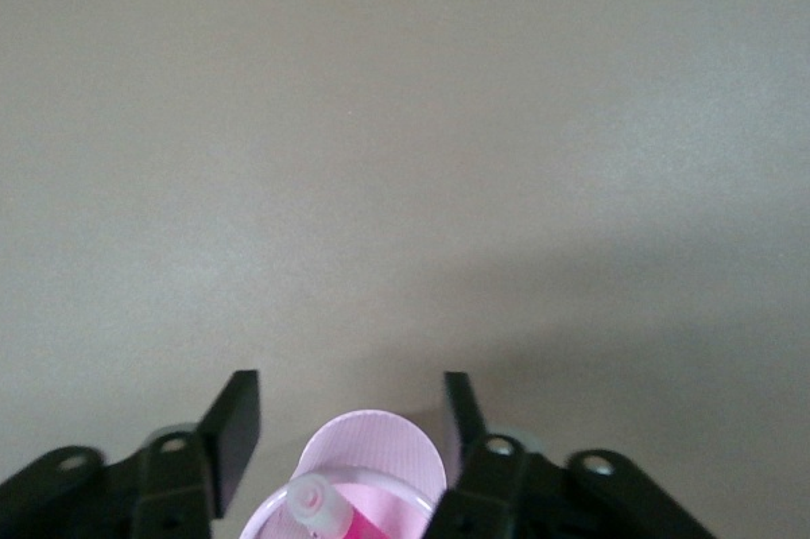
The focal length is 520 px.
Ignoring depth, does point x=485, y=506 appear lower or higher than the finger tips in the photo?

Lower.

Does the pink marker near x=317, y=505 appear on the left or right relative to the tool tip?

Left.

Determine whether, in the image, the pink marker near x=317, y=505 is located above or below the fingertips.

Below.

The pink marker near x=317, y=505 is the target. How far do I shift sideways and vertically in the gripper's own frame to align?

Left by 1.2 cm / down by 3.8 cm.

